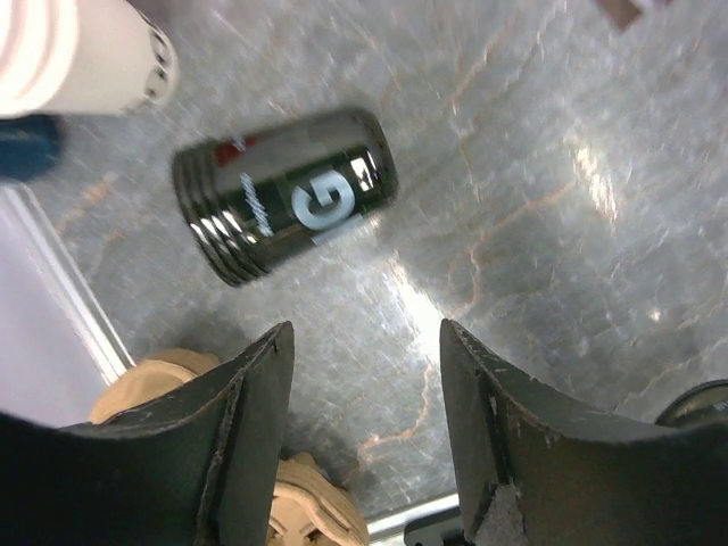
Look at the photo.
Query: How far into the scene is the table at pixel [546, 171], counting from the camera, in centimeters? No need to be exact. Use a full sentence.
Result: The table at pixel [546, 171] is at a depth of 29 cm.
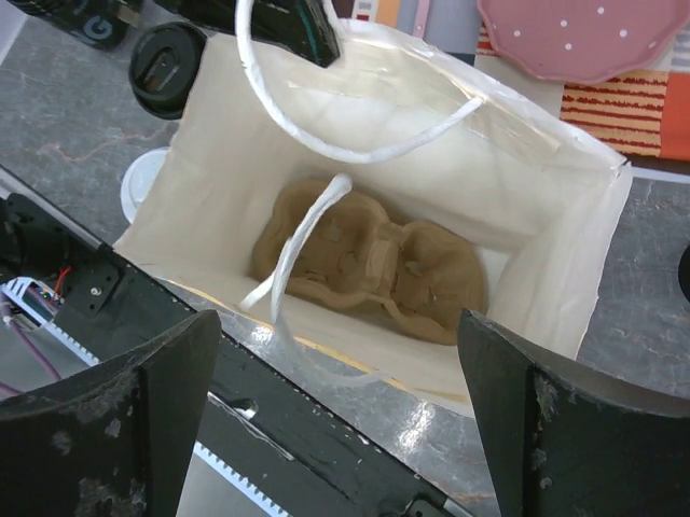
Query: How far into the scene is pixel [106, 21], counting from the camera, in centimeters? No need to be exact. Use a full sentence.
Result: Pixel [106, 21] is at a depth of 50 cm.
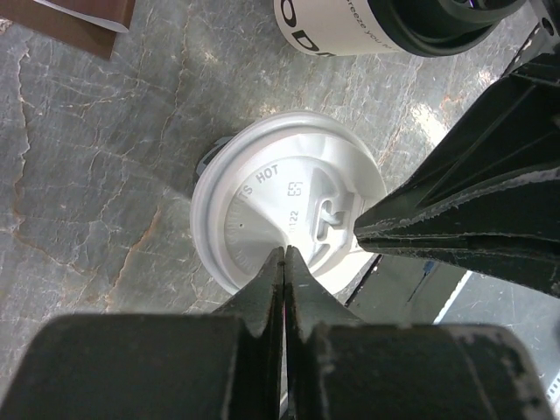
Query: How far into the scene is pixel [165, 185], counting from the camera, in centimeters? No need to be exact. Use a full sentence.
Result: Pixel [165, 185] is at a depth of 22 cm.
